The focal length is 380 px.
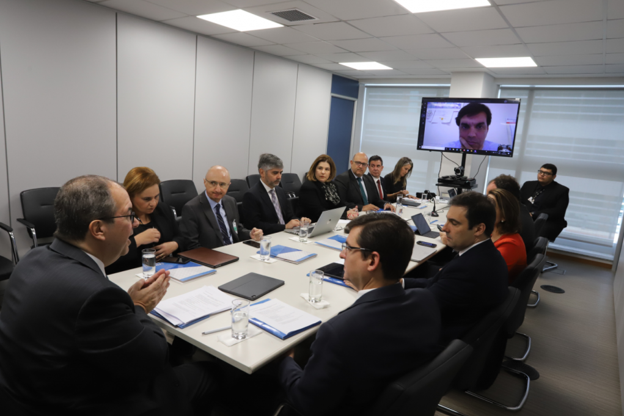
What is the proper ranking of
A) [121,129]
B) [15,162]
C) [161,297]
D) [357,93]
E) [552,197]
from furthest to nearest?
[357,93], [552,197], [121,129], [15,162], [161,297]

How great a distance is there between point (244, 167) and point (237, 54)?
1.60 metres

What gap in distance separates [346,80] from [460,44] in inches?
135

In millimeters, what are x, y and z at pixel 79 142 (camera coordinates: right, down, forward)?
(-2389, -673, 3916)

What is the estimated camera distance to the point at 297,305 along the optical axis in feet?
6.40

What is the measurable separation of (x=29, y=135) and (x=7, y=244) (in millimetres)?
1040

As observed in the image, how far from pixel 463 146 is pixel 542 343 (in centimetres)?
338

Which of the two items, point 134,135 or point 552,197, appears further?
point 552,197

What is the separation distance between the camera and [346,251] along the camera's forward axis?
1516mm

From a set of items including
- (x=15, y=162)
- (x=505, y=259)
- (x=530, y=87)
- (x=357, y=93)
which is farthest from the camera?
(x=357, y=93)

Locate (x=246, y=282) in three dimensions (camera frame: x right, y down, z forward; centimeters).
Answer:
(-37, 42, 214)

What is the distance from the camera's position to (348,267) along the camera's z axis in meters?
1.48

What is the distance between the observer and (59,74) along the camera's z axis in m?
3.69

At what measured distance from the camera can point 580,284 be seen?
5103 mm

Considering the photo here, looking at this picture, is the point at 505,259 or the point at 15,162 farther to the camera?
the point at 15,162

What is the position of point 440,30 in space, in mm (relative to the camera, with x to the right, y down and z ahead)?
(1344, -1855, 3981)

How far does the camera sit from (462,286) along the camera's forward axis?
1.92 m

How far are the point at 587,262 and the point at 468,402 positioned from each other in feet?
16.3

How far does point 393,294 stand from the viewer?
131 cm

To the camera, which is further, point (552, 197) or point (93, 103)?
point (552, 197)

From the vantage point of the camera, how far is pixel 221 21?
419 cm

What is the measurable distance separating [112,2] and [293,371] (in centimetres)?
400

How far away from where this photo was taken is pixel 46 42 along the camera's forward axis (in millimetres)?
3559
